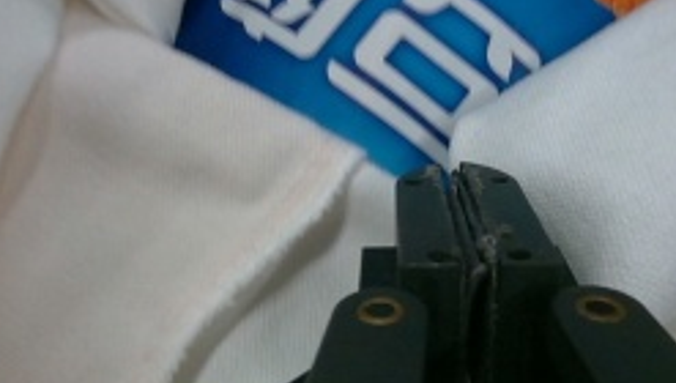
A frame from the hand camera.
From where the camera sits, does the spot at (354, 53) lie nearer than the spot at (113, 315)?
no
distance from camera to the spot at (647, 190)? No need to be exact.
9 cm
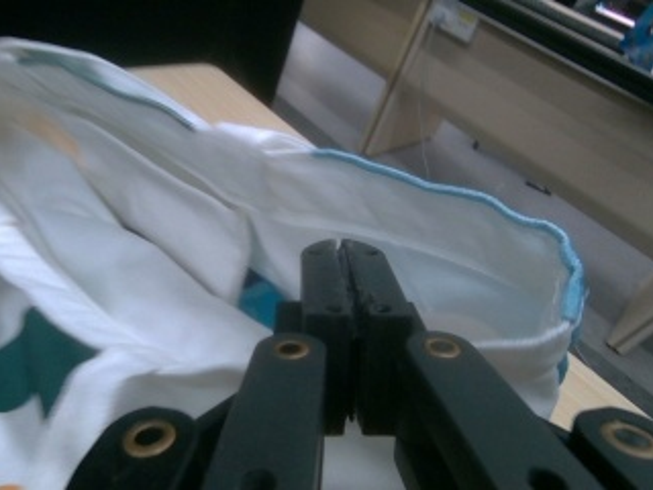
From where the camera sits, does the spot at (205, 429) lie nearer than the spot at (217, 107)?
yes
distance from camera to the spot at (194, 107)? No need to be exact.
58 cm
